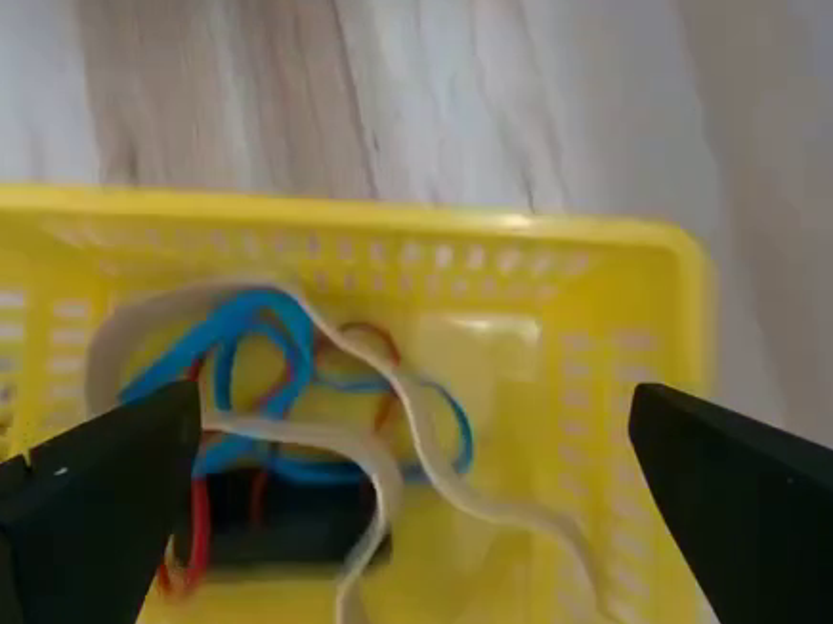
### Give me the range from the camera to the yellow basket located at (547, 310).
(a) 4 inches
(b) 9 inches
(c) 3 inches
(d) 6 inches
d

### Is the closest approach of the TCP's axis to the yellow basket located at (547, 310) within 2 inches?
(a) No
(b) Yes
b

